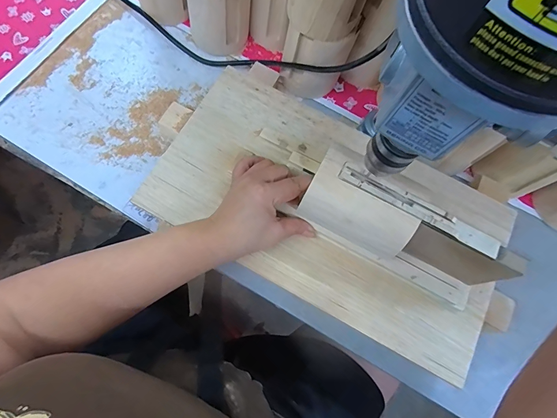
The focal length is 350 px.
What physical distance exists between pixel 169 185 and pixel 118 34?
0.838 ft

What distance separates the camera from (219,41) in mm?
460

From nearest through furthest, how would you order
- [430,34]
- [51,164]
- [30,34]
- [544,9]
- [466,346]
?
[544,9], [430,34], [466,346], [51,164], [30,34]

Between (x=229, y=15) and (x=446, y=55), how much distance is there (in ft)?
1.186

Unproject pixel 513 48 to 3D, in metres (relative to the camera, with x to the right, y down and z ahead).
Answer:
(0.075, -0.052, 0.118)

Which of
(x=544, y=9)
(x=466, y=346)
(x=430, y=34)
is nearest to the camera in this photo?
(x=544, y=9)

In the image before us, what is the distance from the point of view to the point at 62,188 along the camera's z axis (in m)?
1.084

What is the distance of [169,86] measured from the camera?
1.489ft

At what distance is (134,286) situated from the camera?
290 mm

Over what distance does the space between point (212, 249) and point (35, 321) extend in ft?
0.477

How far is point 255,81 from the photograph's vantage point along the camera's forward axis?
438 mm

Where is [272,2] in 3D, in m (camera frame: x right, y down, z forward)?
(-0.009, -0.253, 0.428)

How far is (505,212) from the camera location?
16.25 inches

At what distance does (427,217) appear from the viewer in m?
0.310

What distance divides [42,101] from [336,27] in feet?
1.202

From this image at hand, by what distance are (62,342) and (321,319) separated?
0.245m

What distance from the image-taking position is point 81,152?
409 millimetres

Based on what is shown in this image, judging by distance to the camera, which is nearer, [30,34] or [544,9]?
[544,9]

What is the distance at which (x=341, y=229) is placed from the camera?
32.3 centimetres

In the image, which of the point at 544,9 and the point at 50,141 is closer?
the point at 544,9

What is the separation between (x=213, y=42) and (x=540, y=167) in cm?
41.4

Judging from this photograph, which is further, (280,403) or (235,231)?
(280,403)

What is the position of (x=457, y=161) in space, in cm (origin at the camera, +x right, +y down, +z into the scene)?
(21.2, -5.6, 43.1)
